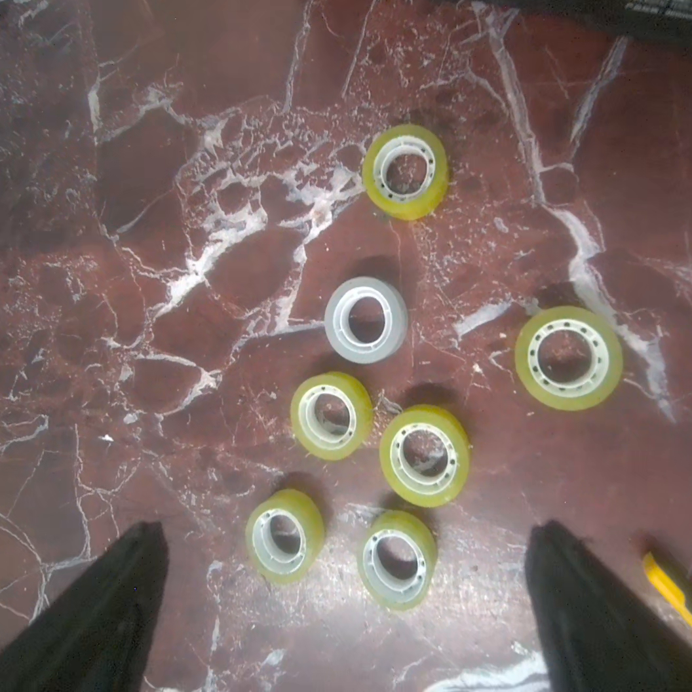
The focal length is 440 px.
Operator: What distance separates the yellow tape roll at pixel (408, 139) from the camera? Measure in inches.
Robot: 10.0 in.
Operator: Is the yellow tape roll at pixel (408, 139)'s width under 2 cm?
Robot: No.
